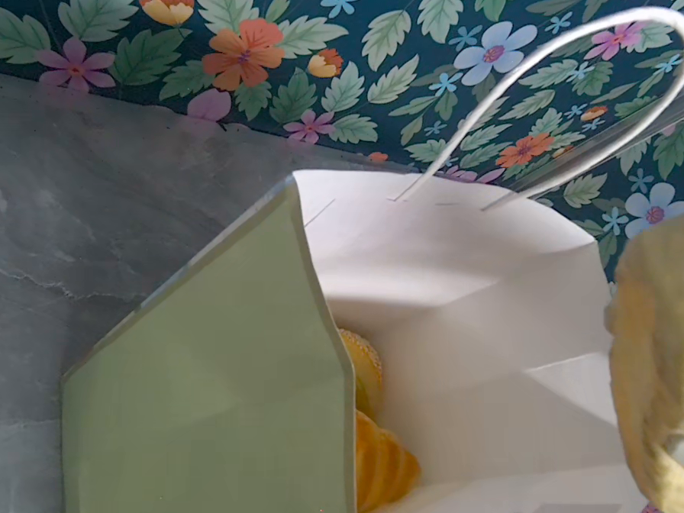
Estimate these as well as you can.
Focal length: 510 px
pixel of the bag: x=383, y=466
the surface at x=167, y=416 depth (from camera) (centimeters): 20
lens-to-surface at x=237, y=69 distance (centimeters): 47
